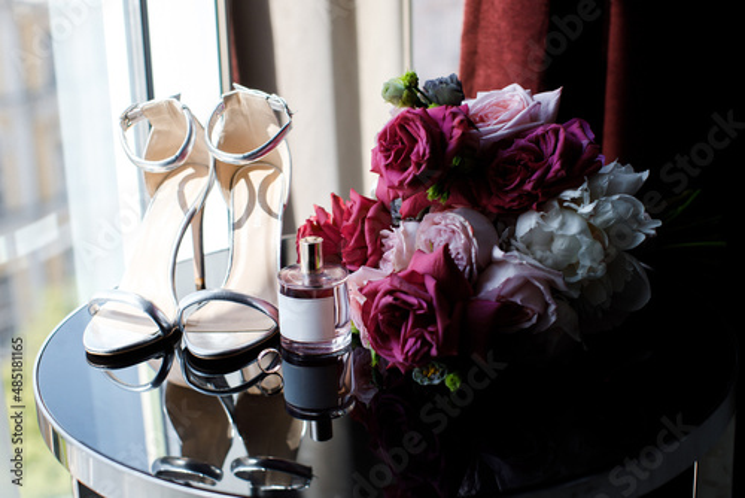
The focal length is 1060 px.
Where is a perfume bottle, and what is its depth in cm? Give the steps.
Location: (313, 303)
Edges: (309, 237), (316, 354)
Span in the image = √((316 − 309)² + (354 − 237)²) = 117 px
True span ≈ 9.6 cm
Depth = focal length × true span / span in the image = 1060 × 9.6 / 117 = 87.0 cm
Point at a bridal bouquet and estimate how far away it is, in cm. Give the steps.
Location: (483, 227)
Edges: (298, 239), (641, 203)
Span in the image = √((641 − 298)² + (239 − 203)²) = 345 px
True span ≈ 28.5 cm
Depth = focal length × true span / span in the image = 1060 × 28.5 / 345 = 87.6 cm
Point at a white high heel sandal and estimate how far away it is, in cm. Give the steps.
Location: (155, 231)
Edges: (128, 351), (185, 106)
Span in the image = √((185 − 128)² + (351 − 106)²) = 252 px
True span ≈ 23.6 cm
Depth = focal length × true span / span in the image = 1060 × 23.6 / 252 = 99.3 cm
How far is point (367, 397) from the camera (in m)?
0.839
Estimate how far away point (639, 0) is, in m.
1.211
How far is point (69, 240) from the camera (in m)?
1.285
